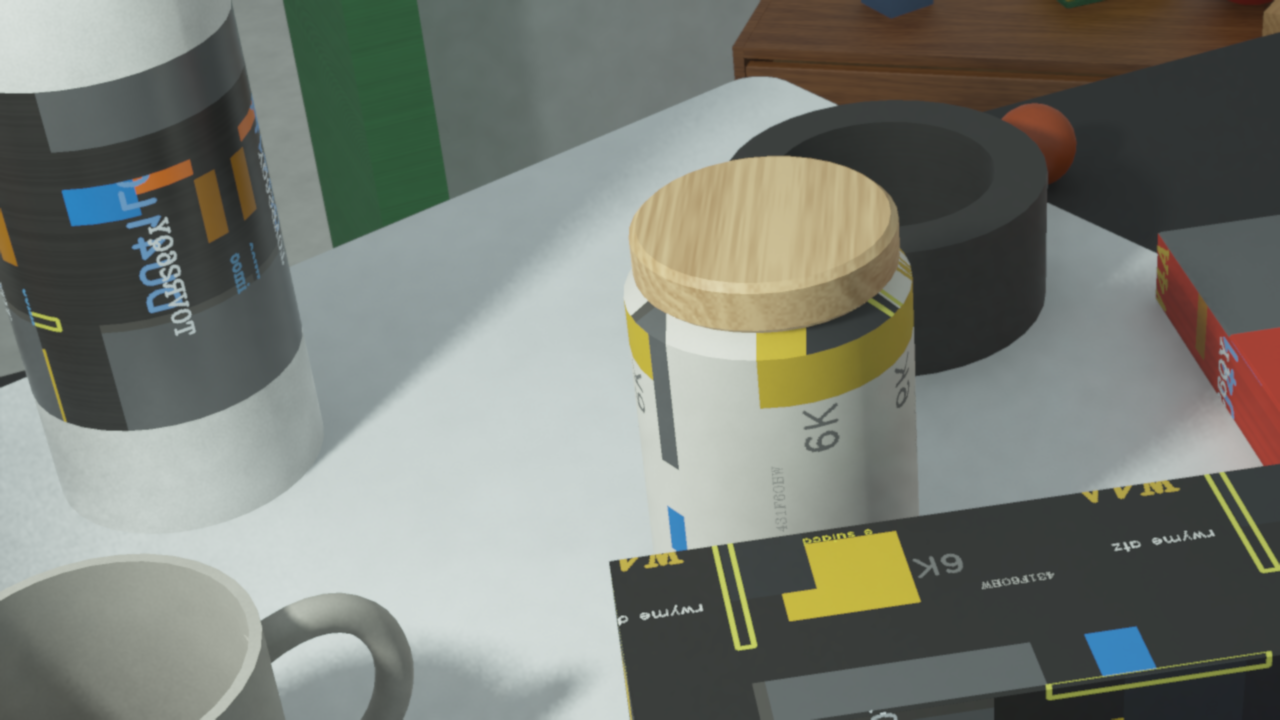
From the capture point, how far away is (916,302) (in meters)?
0.684

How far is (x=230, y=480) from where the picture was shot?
2.172ft

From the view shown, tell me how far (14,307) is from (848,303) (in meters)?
0.264

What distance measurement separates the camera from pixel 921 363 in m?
0.697

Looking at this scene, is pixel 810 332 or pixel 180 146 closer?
pixel 810 332

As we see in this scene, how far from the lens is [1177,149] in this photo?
32.03 inches

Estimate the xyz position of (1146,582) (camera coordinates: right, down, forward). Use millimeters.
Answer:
(119, 52, 492)

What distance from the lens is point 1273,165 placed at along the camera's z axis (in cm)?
79.6

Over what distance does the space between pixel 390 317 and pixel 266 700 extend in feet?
0.961

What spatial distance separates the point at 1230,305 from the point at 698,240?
20.9 centimetres

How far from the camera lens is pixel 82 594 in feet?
1.707

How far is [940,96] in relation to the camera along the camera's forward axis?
1.712 meters

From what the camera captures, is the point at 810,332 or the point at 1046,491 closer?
the point at 810,332

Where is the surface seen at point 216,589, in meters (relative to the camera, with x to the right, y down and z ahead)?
(-0.103, 0.056, 0.509)

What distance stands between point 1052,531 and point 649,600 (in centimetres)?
10.0

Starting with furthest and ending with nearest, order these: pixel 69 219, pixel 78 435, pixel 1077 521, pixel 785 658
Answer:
1. pixel 78 435
2. pixel 69 219
3. pixel 1077 521
4. pixel 785 658

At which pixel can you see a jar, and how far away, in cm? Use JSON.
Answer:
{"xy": [771, 353], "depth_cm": 53.5}

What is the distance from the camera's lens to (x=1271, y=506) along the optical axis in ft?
1.676
